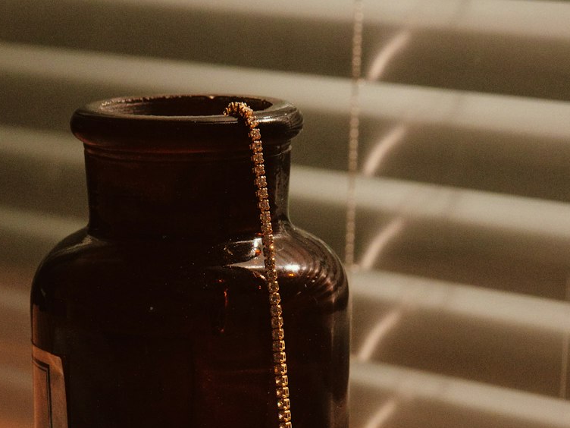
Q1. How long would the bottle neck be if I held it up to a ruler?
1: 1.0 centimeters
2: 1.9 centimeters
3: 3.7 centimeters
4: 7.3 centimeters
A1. 3

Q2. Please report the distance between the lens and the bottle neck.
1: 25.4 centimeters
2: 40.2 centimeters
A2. 2

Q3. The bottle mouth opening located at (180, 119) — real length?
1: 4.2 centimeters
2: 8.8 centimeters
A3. 1

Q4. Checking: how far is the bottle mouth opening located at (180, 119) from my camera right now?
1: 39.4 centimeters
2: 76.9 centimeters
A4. 1

